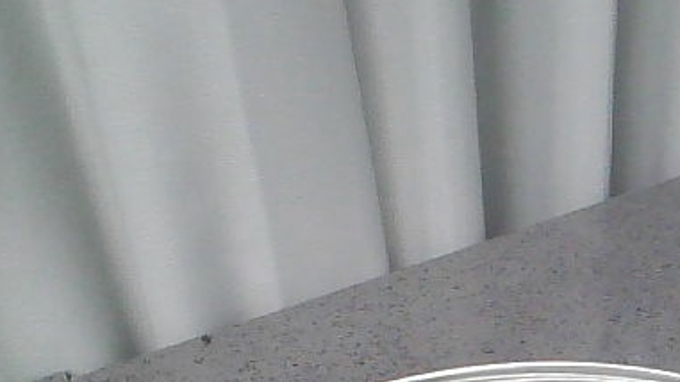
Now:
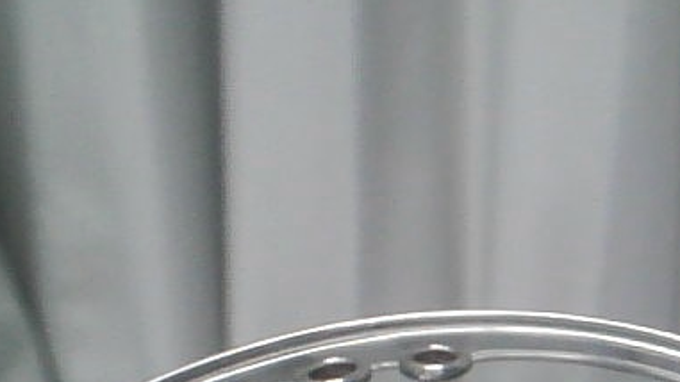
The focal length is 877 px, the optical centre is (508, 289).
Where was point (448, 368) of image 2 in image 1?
moved
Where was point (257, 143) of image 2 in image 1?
out of view
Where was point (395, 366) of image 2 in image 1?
moved
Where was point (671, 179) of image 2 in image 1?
out of view
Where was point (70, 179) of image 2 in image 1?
out of view
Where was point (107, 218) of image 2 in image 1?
out of view
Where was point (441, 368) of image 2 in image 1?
moved
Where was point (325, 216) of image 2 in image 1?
out of view
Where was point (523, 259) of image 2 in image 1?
out of view
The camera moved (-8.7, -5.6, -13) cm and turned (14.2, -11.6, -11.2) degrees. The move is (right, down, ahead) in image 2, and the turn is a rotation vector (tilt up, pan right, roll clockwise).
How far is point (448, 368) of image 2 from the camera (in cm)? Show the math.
Same point in image 1: it moved, so can't triangulate
Depth by eye ≈ 20.1 cm
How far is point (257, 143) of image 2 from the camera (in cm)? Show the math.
Same point in image 1: out of view, so can't triangulate
Depth by eye ≈ 51.2 cm
